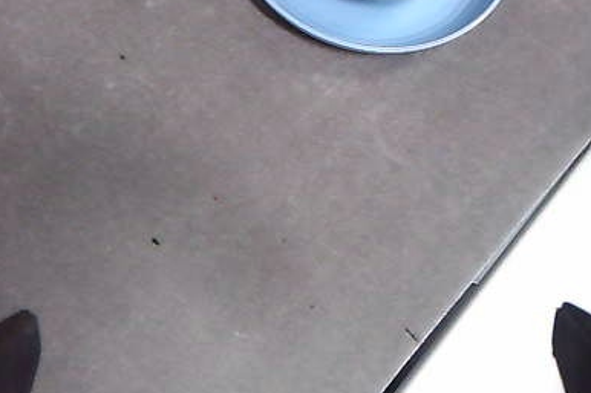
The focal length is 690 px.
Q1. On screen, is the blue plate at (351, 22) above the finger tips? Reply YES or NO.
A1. YES

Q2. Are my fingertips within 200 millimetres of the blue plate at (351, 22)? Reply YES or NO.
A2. NO

